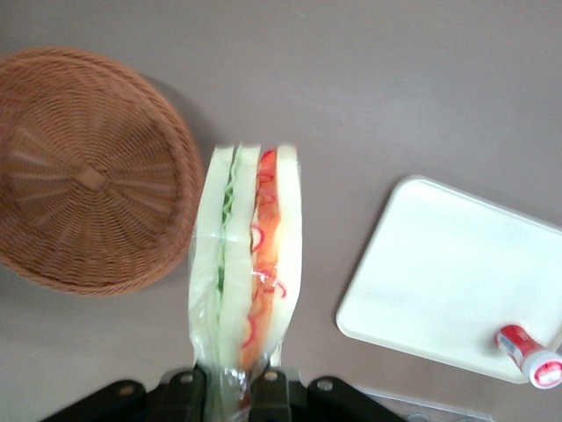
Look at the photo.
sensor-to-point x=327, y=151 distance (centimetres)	46.0
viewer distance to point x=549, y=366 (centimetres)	49.1
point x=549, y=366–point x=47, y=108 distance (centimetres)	75.4
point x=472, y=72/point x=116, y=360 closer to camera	point x=472, y=72
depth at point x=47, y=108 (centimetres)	40.3
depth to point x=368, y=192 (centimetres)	47.9
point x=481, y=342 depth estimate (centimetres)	56.2
